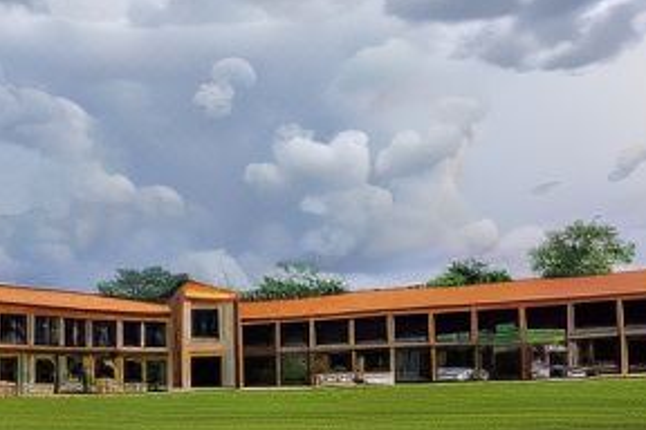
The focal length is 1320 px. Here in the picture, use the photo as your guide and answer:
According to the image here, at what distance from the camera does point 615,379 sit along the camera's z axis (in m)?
74.3

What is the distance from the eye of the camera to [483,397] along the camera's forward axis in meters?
55.3

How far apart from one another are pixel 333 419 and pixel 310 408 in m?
9.94

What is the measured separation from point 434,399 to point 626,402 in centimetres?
919

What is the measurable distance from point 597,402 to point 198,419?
14.9 m

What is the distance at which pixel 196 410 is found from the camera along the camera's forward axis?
4909 cm

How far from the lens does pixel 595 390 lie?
5841cm

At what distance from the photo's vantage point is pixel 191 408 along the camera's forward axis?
51.8 meters

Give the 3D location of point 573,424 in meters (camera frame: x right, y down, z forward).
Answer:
(5.82, 4.90, 32.02)

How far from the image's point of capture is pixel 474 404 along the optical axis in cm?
4831

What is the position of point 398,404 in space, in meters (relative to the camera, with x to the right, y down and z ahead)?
(2.75, 7.07, 50.31)

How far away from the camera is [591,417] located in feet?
116

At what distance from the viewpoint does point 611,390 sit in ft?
189

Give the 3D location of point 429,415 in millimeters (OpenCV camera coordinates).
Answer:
(3084, 5882, 39666)

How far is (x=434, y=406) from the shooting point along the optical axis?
46.9m
